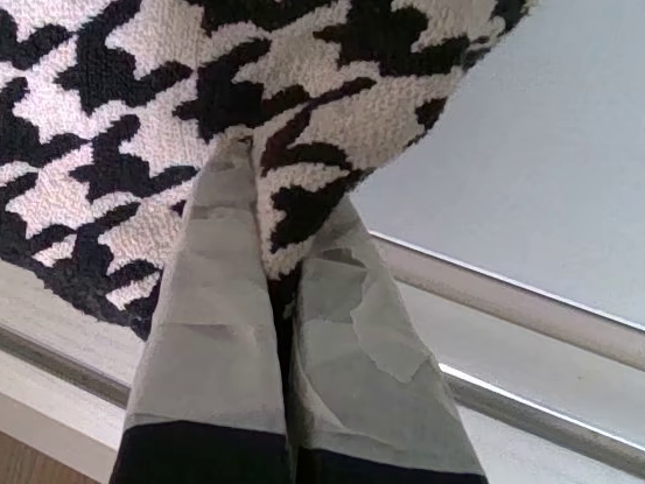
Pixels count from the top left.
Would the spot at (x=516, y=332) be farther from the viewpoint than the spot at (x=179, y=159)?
yes
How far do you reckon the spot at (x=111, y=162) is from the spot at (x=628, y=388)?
around 0.152 meters
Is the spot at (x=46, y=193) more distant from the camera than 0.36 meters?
no
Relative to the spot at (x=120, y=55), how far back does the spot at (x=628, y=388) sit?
around 0.084 meters
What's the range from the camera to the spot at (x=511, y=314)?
around 0.223 meters
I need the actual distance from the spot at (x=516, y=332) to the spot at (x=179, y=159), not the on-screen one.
around 0.122 meters
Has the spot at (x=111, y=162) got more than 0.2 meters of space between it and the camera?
no
